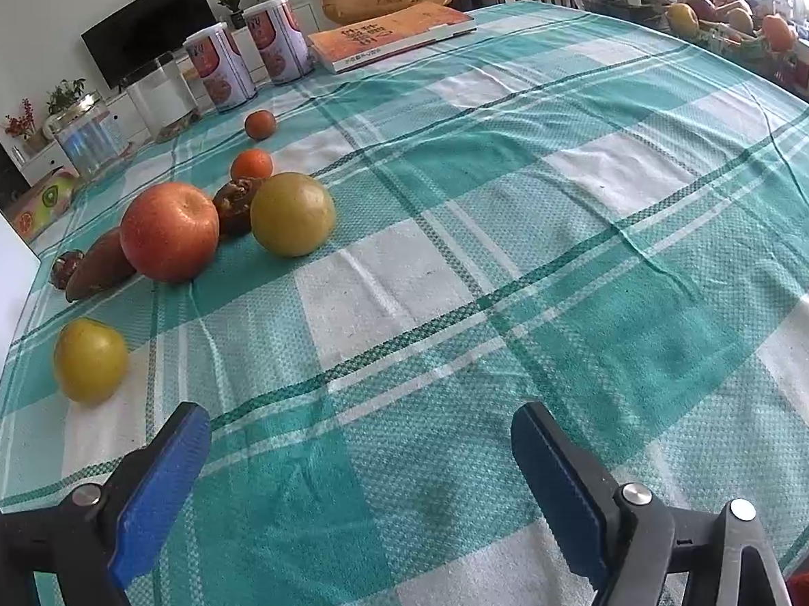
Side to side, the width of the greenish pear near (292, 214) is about 4.9 cm.
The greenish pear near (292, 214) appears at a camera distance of 22.1 cm.
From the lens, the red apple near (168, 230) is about 22.9 cm away.
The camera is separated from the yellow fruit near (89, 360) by 19.5 cm.
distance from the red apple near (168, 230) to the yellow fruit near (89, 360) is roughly 8.9 cm
